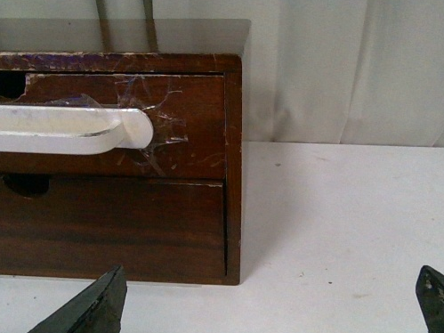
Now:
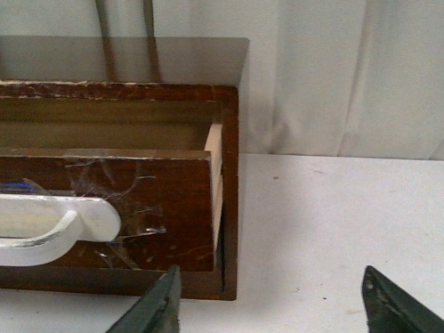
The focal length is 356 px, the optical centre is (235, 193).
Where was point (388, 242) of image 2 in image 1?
[394, 227]
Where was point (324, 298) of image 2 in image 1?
[329, 282]
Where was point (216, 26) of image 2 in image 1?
[216, 9]
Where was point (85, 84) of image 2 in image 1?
[81, 54]
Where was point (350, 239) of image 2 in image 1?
[354, 224]
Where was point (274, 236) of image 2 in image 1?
[277, 221]
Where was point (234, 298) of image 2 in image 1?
[237, 283]
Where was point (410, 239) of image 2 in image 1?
[416, 224]
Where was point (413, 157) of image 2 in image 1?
[417, 143]
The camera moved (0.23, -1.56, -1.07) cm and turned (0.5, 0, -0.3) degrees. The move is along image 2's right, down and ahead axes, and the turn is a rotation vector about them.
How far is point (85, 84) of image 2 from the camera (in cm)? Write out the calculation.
In image 1: (81, 54)
Lens distortion: small
Corrected for the turn = (81, 54) rotated by (-0.5, 0, 0.3) degrees = (82, 57)
Parallax in y = 57 - 84 = -27 px
Pixels from centre = 57 - 193 = -136 px
Depth = (focal length × move down - pixels from centre × move ahead) / parallax = (356 × (-1.56) - (-136) × (-1.07)) / (-27) = (-555.36 - 145.52) / (-27) = -700.88 / (-27) = 26.0 cm
